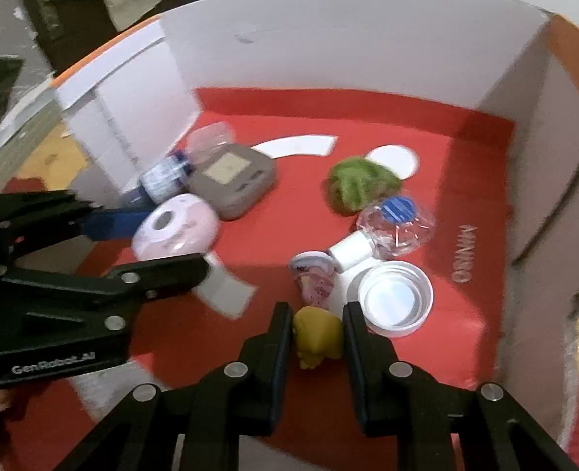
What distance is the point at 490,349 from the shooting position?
0.336ft

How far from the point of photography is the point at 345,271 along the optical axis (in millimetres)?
136

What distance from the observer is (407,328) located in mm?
114

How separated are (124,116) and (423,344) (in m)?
0.243

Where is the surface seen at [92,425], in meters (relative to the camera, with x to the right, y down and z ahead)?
(-0.119, 0.110, 0.122)

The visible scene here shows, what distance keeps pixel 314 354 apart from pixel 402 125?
159mm

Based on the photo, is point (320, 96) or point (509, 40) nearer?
point (509, 40)

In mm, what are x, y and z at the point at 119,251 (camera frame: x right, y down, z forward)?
(-117, 11, 185)

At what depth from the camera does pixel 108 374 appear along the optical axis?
0.134 metres

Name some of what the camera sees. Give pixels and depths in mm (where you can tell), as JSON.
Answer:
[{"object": "small yellow toy", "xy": [318, 334], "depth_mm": 104}, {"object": "white lid", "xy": [394, 300], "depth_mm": 123}, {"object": "case", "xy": [176, 226], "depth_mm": 150}, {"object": "small pink tube", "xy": [315, 278], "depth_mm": 128}, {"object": "crumpled clear bottle", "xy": [391, 221]}]

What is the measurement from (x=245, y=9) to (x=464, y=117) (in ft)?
0.540

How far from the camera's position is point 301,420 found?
4.20 inches

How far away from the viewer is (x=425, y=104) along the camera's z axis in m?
0.166

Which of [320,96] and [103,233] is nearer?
[103,233]

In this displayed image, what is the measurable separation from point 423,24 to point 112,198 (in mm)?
245

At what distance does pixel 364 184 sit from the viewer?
14.7 cm

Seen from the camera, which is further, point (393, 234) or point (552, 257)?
point (393, 234)

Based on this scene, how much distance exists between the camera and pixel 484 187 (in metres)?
0.151
